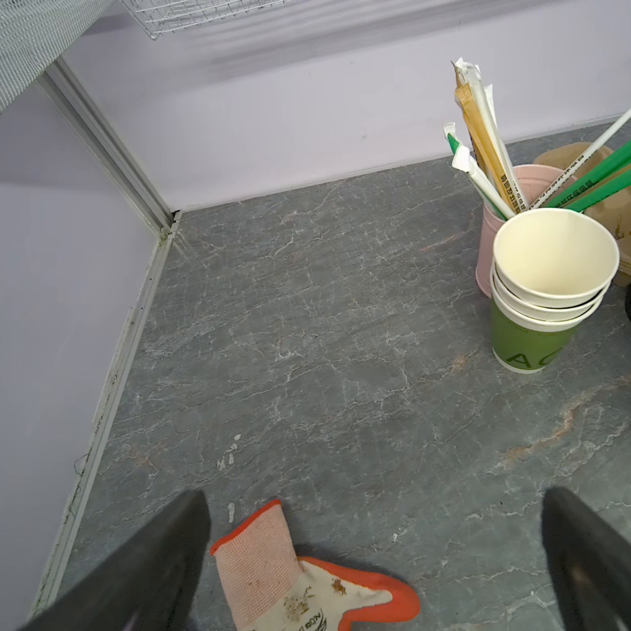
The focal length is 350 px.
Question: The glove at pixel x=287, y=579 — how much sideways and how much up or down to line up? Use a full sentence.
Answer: The lateral and vertical move bringing the gripper in line with the glove at pixel x=287, y=579 is 63 millimetres to the left and 225 millimetres down.

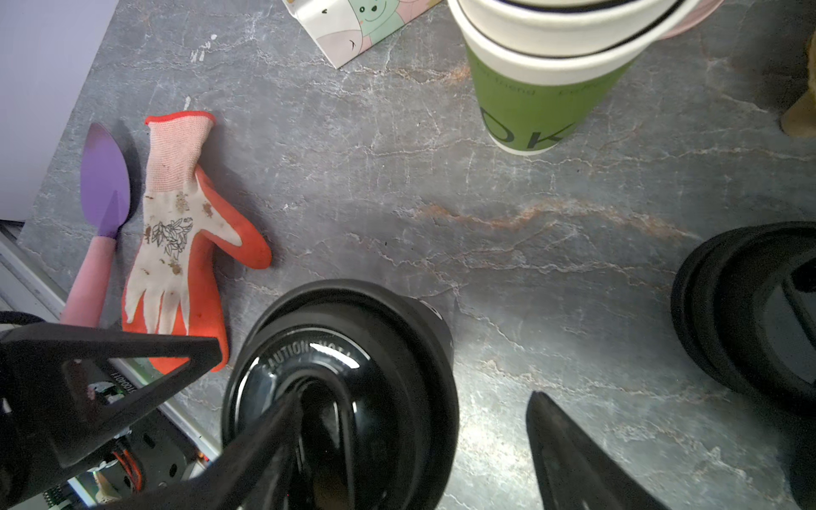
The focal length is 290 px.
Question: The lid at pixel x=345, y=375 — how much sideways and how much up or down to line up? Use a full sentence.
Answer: The lateral and vertical move bringing the gripper in line with the lid at pixel x=345, y=375 is 20 millimetres to the left and 19 millimetres up.

